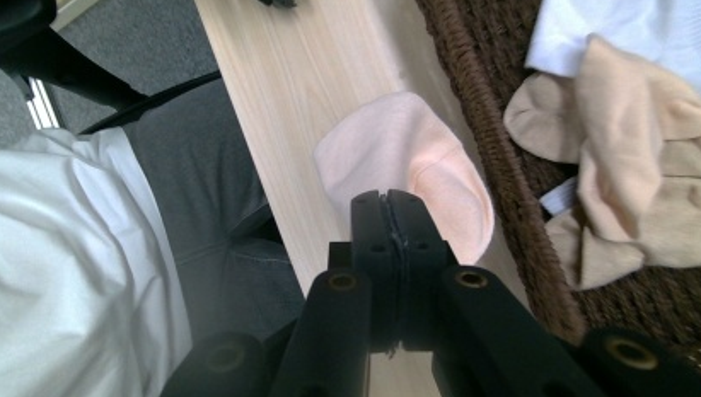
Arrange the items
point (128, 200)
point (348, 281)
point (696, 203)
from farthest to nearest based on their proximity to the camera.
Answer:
1. point (128, 200)
2. point (696, 203)
3. point (348, 281)

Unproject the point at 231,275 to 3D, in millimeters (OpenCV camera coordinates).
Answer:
(-154, 99, 476)

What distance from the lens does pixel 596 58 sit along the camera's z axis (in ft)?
0.775

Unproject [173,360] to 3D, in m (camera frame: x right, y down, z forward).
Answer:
(-0.207, 0.189, 0.429)

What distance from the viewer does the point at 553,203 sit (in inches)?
10.68

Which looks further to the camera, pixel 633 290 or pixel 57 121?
pixel 57 121

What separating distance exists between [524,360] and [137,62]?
4.477 feet

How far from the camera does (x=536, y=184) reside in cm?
28.4

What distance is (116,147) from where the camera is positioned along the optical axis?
44.4 cm

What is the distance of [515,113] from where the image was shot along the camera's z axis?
10.93 inches

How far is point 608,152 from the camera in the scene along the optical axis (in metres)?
0.234

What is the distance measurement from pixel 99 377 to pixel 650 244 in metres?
0.486

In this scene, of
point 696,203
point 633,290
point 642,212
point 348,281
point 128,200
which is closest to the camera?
point 348,281

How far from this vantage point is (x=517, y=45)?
0.935 ft

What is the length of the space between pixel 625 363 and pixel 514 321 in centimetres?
1.5

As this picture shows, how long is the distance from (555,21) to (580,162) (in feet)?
0.345

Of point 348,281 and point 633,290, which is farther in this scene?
point 633,290

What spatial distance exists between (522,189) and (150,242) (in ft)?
1.286

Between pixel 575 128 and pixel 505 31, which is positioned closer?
pixel 575 128

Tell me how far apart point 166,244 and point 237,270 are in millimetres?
93

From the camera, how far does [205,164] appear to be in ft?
1.422

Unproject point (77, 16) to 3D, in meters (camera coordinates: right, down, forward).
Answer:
(-0.881, -0.590, 1.188)

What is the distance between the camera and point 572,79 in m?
0.266
